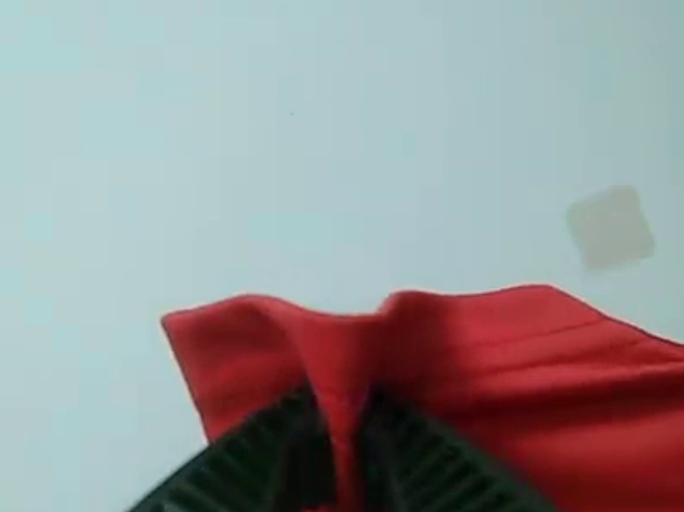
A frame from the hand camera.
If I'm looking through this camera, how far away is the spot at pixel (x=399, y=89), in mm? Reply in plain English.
Roughly 537 mm.
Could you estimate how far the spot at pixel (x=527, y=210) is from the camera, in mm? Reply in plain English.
Around 526 mm.
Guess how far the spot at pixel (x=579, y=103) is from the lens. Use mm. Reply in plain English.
Its depth is about 513 mm.
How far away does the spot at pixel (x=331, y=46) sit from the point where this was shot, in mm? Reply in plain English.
That's 545 mm.
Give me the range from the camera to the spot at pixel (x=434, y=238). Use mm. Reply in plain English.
It's 539 mm away.
